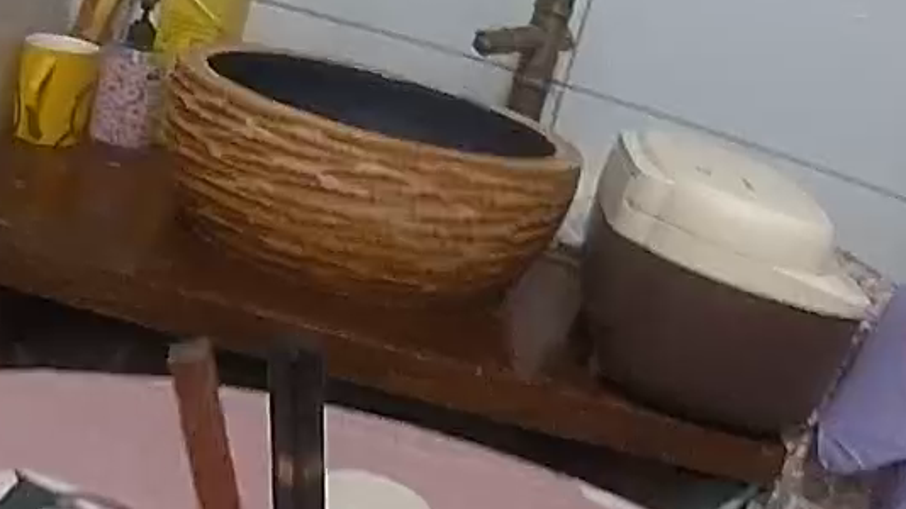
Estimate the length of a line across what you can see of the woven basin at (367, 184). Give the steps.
True size ≈ 34.4 cm
Opposite edges: (166, 133), (557, 230)
Apparent size = √((557 − 166)² + (230 − 133)²) = 403 px
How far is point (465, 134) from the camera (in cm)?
106.0
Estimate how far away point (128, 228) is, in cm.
88.1
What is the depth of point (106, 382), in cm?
61.7
